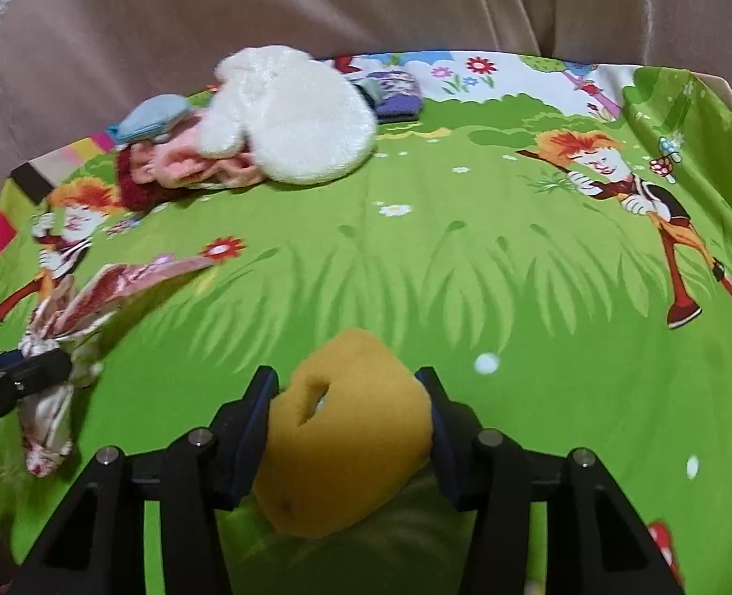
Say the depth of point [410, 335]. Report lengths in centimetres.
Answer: about 15.2 centimetres
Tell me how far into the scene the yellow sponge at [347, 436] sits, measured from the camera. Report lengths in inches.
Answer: about 3.6 inches
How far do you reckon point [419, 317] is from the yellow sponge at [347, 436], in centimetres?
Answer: about 8.0 centimetres
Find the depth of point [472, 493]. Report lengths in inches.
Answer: about 2.6 inches
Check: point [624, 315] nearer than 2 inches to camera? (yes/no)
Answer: no
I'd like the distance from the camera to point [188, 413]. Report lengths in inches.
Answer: about 5.5 inches
